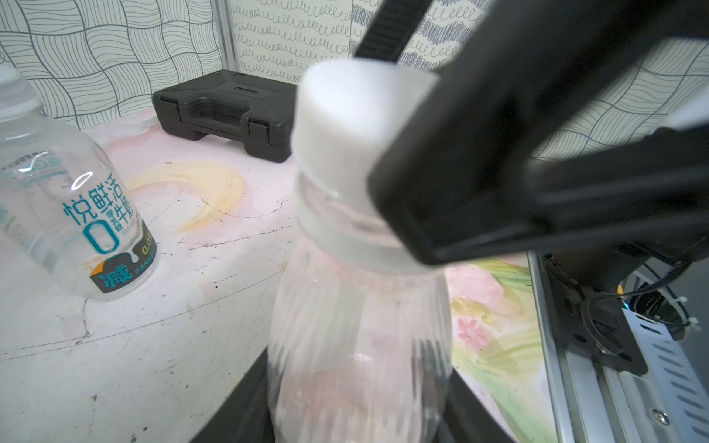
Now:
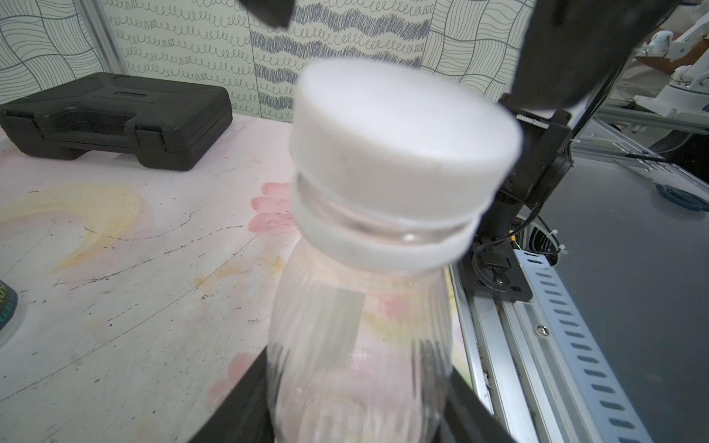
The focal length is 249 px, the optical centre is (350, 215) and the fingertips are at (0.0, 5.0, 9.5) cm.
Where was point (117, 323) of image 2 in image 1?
[221, 287]
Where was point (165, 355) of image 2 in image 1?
[256, 325]
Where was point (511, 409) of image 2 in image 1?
out of view
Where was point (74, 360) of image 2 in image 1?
[189, 309]
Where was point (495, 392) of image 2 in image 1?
out of view
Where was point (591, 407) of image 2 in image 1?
out of view
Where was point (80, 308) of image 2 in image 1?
[195, 266]
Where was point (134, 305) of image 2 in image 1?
[235, 274]
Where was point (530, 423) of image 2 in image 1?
out of view
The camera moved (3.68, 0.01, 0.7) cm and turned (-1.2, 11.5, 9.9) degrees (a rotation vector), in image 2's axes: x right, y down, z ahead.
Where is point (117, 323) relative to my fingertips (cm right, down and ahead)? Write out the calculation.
Match in image 1: (221, 287)
Lens distortion: small
Corrected for the turn = (221, 287) rotated by (1.2, -11.5, -9.9) degrees = (168, 319)
Shift in x = 168 - 117 = 51 px
Pixels from centre = 168 - 350 = -182 px
Depth = (focal length · move right - pixels from centre · move ahead) / shift = (249 · 3.68 - (-182) · 0.7) / 51 = (916.32 - (-127.4)) / 51 = 1043.72 / 51 = 20.5 cm
Right of the camera ≈ -19.2 cm
Down from the camera ≈ 8.4 cm
Offset = (right, down, depth) - fingertips = (-19.2, 8.4, 20.5) - (0.0, 5.0, 9.5) = (-19.2, 3.4, 11.0) cm
If I closed now, would that point be between the fingertips? no
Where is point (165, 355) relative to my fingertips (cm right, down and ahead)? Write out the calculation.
Match in image 1: (256, 325)
Lens distortion: small
Corrected for the turn = (256, 325) rotated by (1.2, -11.5, -9.9) degrees = (218, 349)
Shift in x = 218 - 165 = 53 px
Pixels from centre = 218 - 350 = -132 px
Depth = (focal length · move right - pixels from centre · move ahead) / shift = (249 · 3.68 - (-132) · 0.7) / 53 = (916.32 - (-92.4)) / 53 = 1008.72 / 53 = 19.0 cm
Right of the camera ≈ -14.0 cm
Down from the camera ≈ 10.0 cm
Offset = (right, down, depth) - fingertips = (-14.0, 10.0, 19.0) - (0.0, 5.0, 9.5) = (-14.0, 5.0, 9.5) cm
If I closed now, would that point be between the fingertips? no
